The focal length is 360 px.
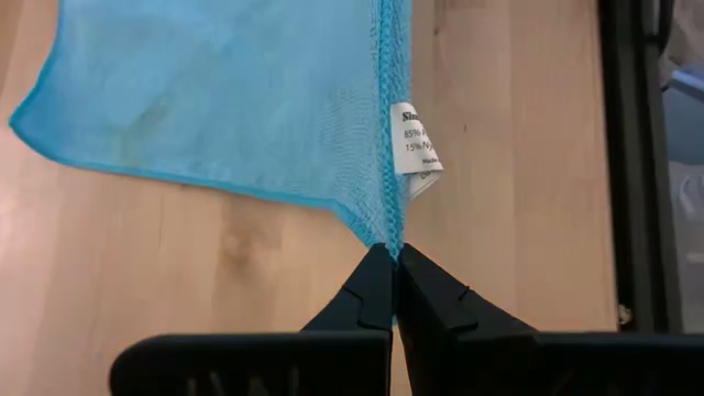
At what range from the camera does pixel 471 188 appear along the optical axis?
21.1 centimetres

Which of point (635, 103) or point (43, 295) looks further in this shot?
point (43, 295)

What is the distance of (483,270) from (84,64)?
1.139ft

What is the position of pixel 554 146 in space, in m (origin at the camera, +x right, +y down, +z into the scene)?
(0.116, -0.032, 0.205)

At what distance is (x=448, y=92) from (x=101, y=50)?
0.281 m

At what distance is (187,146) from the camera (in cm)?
25.7

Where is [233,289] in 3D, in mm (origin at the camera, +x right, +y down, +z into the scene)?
(-80, 58, 233)

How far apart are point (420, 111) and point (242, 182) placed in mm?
127

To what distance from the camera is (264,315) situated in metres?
0.225

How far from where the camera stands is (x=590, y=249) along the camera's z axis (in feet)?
0.631

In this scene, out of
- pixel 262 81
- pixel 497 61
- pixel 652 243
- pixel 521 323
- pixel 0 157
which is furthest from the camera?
pixel 0 157

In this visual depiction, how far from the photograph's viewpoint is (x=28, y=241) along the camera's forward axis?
0.914 ft

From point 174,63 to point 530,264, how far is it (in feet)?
0.932

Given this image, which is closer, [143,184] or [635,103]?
[635,103]

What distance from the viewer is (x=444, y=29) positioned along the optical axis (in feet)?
0.761

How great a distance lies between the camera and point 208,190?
9.85 inches

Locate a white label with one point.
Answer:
[416,149]

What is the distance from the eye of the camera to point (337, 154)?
22.9 cm
